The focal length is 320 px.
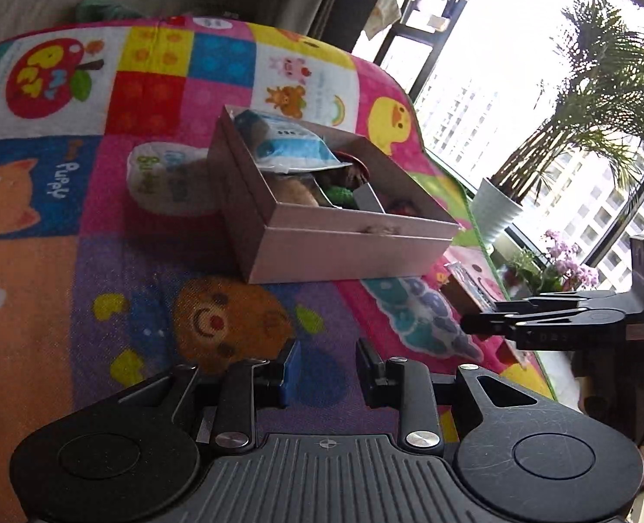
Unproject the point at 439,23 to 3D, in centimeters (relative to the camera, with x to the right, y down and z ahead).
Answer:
(97.5, -200.4, 204.2)

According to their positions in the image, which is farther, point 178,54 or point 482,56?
point 482,56

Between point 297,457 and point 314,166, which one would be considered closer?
point 297,457

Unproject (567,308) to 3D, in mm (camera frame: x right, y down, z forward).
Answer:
(212, 40, 219)

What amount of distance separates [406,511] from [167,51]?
0.503 m

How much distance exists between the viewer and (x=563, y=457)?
0.143 feet

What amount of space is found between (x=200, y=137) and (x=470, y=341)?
15.72 inches

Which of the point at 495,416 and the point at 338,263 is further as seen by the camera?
the point at 338,263

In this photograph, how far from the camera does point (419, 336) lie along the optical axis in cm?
26.0

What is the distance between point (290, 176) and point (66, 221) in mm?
190

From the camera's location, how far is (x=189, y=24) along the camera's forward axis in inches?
14.85

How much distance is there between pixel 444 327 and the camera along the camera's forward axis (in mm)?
281

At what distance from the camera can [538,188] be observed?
1.510 metres

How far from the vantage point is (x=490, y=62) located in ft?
6.320

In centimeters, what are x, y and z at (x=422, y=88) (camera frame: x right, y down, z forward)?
(87.2, -151.4, 244.4)

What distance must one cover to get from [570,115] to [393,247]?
1865mm

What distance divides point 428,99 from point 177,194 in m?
2.784

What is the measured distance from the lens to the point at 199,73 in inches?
14.66

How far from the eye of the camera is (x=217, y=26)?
407 millimetres

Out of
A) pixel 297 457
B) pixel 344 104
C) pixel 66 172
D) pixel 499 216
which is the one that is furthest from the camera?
pixel 499 216

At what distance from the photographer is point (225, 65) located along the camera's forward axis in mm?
393

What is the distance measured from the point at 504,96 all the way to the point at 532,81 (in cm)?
27.4

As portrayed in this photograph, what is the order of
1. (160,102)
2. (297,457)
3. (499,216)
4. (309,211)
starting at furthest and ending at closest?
(499,216), (160,102), (309,211), (297,457)
